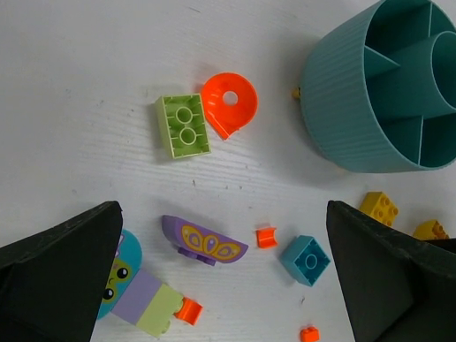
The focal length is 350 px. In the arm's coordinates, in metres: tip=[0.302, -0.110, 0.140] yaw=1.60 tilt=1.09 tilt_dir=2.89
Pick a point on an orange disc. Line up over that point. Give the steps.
Orange disc: pixel (230, 104)
Where the gripper would land: (148, 212)
Offset right in the image ≈ 0.065 m
Offset up in the image ≈ 0.091 m
Image right, in the arm's axes = (cos(yaw), sin(yaw)) = (cos(1.60), sin(1.60)) = (-0.029, 1.000)
Image up, in the arm's axes = (-sin(yaw), cos(yaw)) = (-1.000, -0.029)
Move = offset right × image right + offset up × image up = 0.065 × (-0.029, 1.000) + 0.091 × (-1.000, -0.029) = (-0.093, 0.062) m
New position = tip + move = (0.302, -0.110) + (-0.093, 0.062) = (0.209, -0.048) m
Distance to move = √((-0.093)² + 0.062²) = 0.112 m
Lined up before moving (within 0.02 m)? 0.112 ≥ 0.02, so no
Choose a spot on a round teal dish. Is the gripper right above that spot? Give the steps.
Round teal dish: pixel (338, 104)
Where the gripper would land: (148, 212)
Offset right in the image ≈ 0.129 m
Offset up in the image ≈ 0.082 m
Image right, in the arm's axes = (cos(yaw), sin(yaw)) = (cos(1.60), sin(1.60)) = (-0.029, 1.000)
Image up, in the arm's axes = (-sin(yaw), cos(yaw)) = (-1.000, -0.029)
Move = offset right × image right + offset up × image up = 0.129 × (-0.029, 1.000) + 0.082 × (-1.000, -0.029) = (-0.086, 0.127) m
New position = tip + move = (0.302, -0.110) + (-0.086, 0.127) = (0.216, 0.017) m
Distance to move = √((-0.086)² + 0.127²) = 0.153 m
Lined up (within 0.02 m)? 0.153 ≥ 0.02, so no
